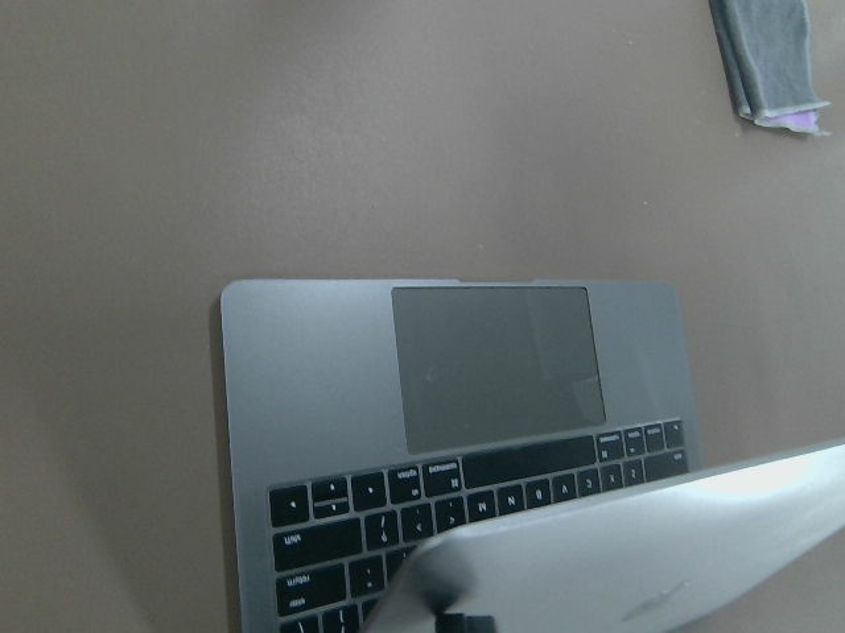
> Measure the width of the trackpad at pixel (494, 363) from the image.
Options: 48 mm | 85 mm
85 mm
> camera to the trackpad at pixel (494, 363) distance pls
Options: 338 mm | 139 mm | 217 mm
338 mm
